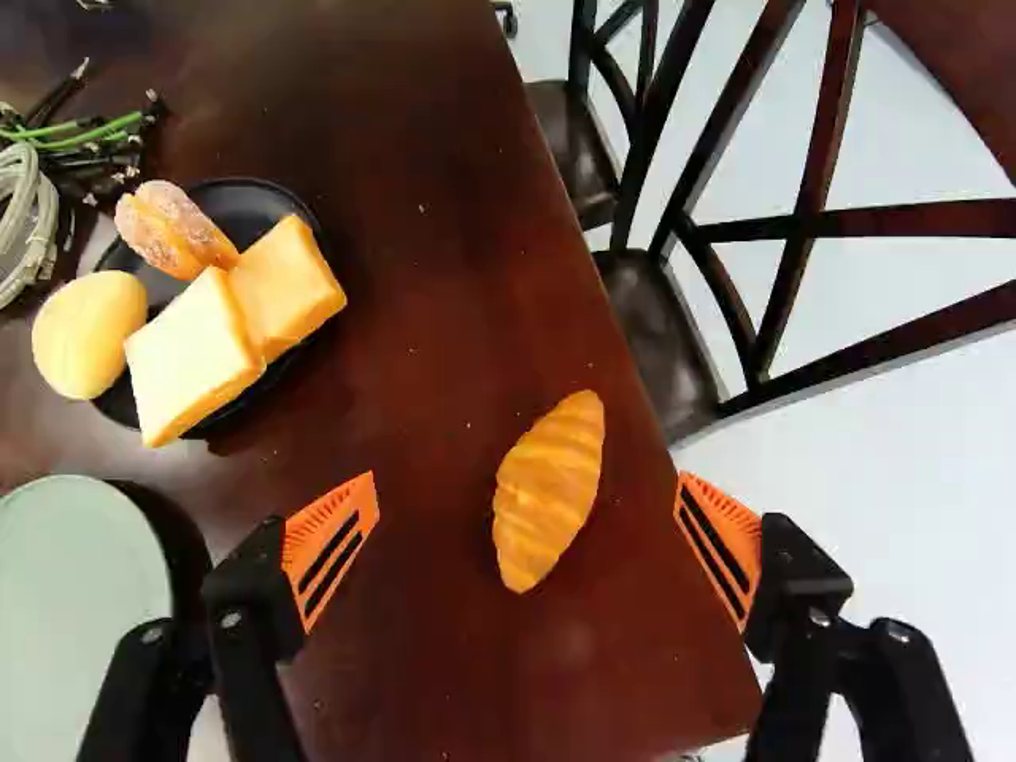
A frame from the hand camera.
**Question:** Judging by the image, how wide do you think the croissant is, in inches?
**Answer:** about 2.6in

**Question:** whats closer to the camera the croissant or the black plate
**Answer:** the croissant

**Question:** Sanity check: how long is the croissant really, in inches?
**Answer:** about 5.0in

